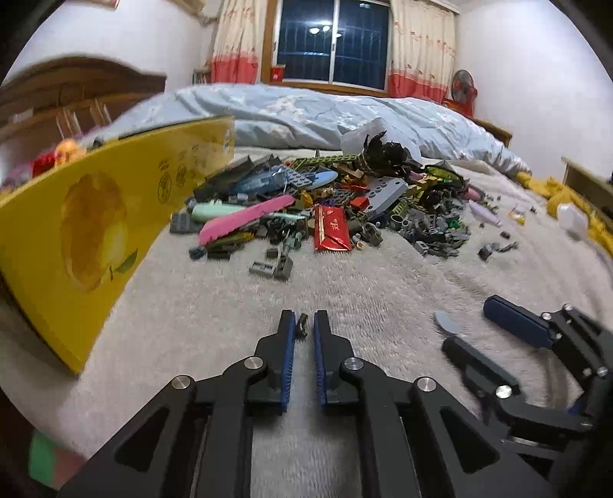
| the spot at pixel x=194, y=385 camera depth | 6.5 cm. |
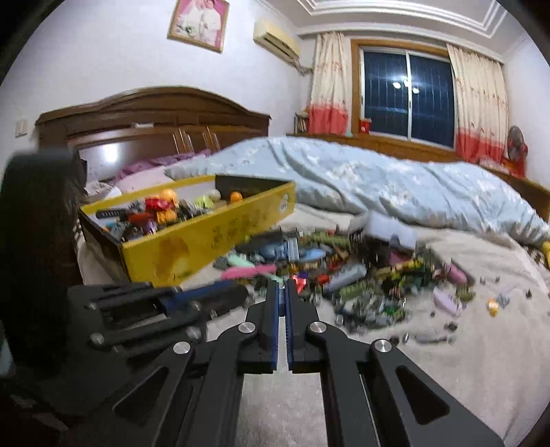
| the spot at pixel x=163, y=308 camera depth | 11.6 cm. |
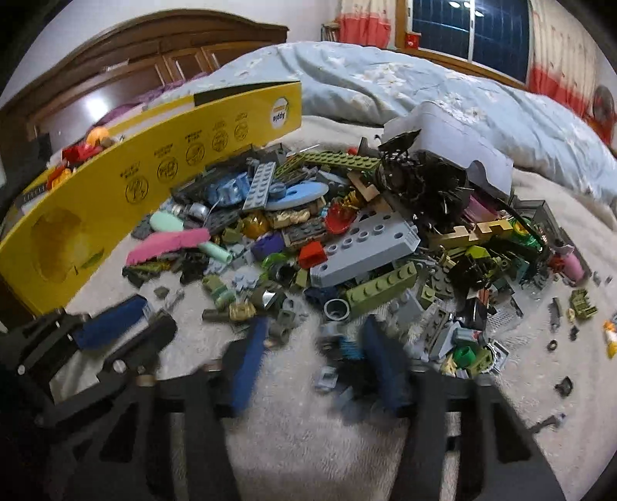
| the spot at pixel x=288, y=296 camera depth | 12.5 cm. |
